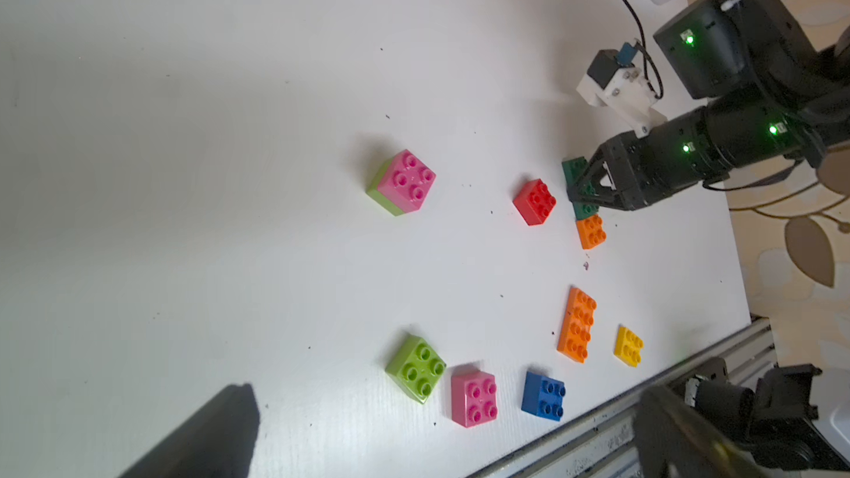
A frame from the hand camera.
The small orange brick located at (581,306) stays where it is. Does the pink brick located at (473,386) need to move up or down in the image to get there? up
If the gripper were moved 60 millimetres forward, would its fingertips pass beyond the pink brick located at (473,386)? no
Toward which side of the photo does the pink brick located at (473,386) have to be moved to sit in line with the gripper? left
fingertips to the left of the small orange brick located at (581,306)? yes
